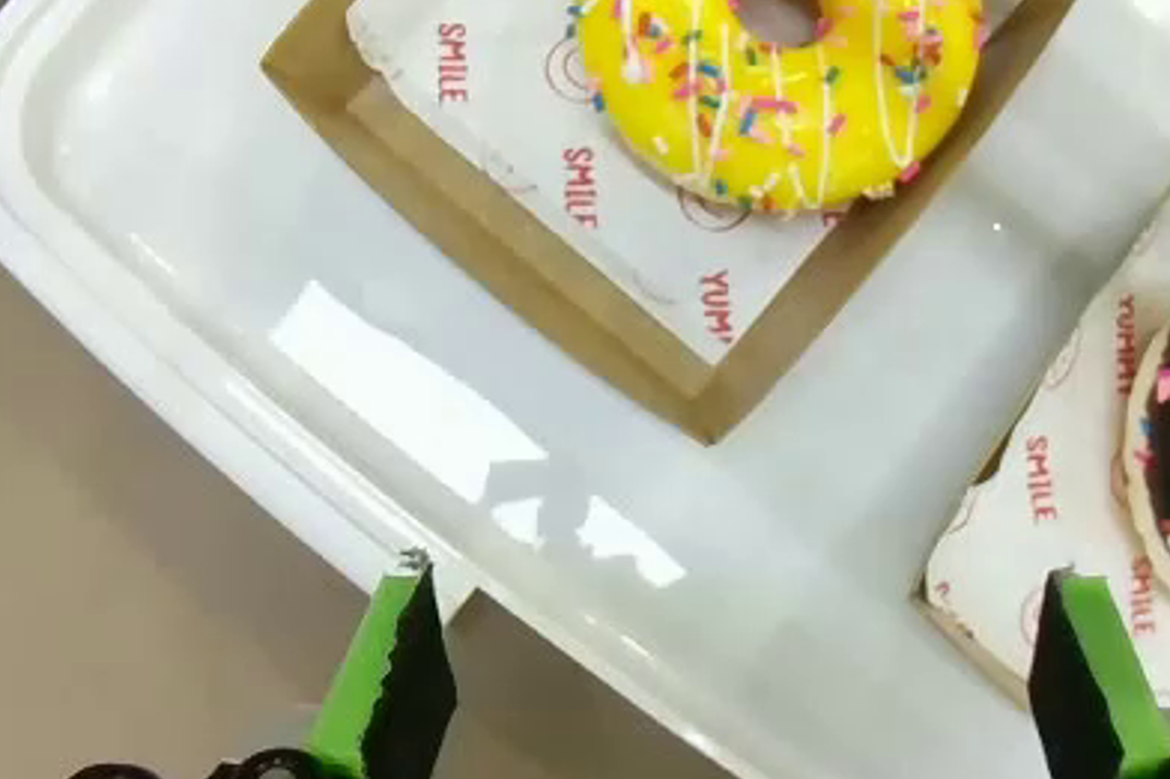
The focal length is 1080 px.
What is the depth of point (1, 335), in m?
0.234
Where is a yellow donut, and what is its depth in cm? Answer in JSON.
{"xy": [756, 123], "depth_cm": 22.6}
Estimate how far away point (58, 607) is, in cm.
22.6
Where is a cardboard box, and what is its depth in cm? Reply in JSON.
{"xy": [464, 213], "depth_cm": 24.6}
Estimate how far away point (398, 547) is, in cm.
21.6
